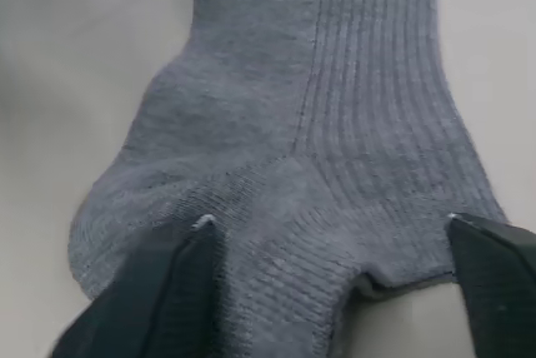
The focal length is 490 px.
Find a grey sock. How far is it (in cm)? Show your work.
Position in the image: (301, 122)
Edges: (171, 61), (502, 216)
Size in the image = sqrt((502 - 171)^2 + (216 - 61)^2) = 365 px
Actual size: about 9.7 cm
Distance from the camera = focal length * actual size / size in the image = 490 * 9.7 / 365 = 13.0 cm
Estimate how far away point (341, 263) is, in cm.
9.1
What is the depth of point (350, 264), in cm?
9.1
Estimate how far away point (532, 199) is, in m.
0.105
